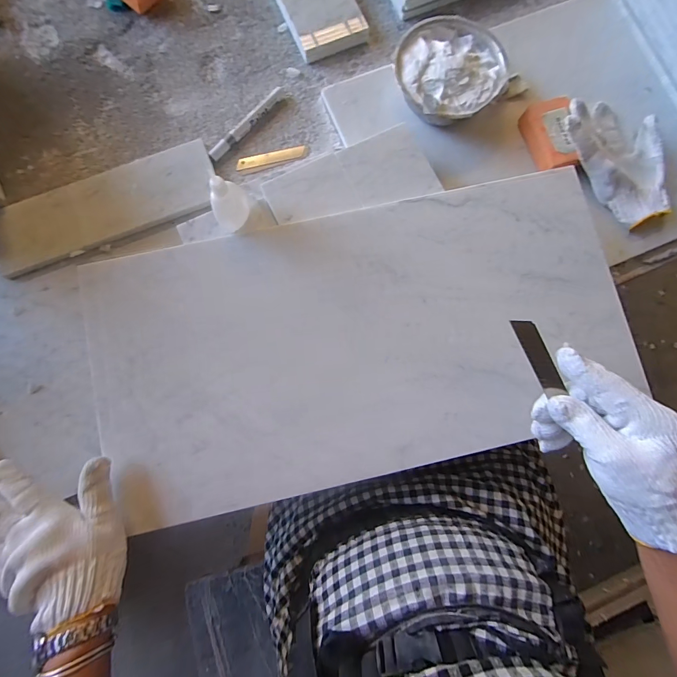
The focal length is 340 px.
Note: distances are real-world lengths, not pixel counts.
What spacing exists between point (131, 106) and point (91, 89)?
0.199 feet

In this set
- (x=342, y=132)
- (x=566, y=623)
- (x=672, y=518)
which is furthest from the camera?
(x=342, y=132)

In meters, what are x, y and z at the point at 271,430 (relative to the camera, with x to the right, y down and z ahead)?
(-0.075, 0.102, 0.381)

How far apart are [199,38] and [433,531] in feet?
2.441

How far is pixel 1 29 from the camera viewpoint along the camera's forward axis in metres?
0.506

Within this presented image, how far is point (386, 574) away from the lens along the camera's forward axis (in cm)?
34.9

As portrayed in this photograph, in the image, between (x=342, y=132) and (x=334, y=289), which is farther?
(x=342, y=132)

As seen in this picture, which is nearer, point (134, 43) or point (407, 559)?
point (407, 559)

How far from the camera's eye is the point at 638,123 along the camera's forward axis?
0.490 meters

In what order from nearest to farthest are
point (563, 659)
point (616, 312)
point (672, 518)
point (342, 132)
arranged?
point (672, 518), point (563, 659), point (616, 312), point (342, 132)

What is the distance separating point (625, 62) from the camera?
0.509 m

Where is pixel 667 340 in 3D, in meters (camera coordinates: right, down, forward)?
(1.263, 0.006, 1.315)

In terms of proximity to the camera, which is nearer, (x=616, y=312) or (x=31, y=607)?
(x=31, y=607)

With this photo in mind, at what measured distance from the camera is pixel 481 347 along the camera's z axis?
1.287 ft

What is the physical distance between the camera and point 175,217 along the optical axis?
18.24 inches

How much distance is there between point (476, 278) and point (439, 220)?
82mm

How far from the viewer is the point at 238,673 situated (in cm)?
52.7

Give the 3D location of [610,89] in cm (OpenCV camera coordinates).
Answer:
(40.7, -37.2, 51.2)

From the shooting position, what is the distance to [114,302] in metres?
0.395

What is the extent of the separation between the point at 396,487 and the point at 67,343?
0.463 metres

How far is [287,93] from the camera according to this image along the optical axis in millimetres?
499

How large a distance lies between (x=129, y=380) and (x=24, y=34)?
0.559 meters

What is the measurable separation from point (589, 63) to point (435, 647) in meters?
0.780
